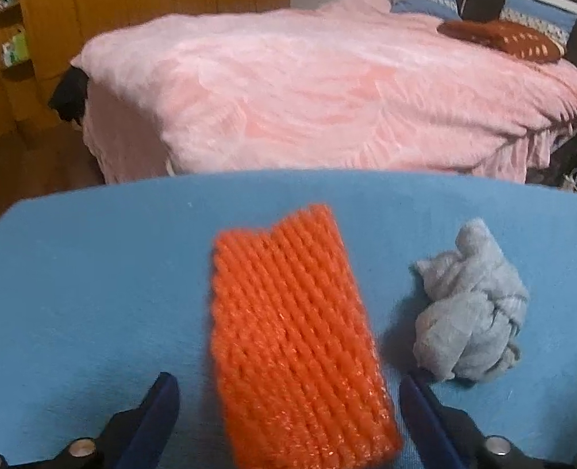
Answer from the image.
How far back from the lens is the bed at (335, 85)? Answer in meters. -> approx. 0.426 meters
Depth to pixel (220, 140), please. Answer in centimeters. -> approx. 33.8 centimeters
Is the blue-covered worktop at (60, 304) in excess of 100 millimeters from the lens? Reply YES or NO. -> YES
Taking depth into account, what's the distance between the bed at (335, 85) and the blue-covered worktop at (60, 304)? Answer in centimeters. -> approx. 39.5 centimeters
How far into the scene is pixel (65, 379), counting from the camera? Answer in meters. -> approx. 0.132 meters
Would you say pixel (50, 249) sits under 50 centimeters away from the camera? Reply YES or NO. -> YES
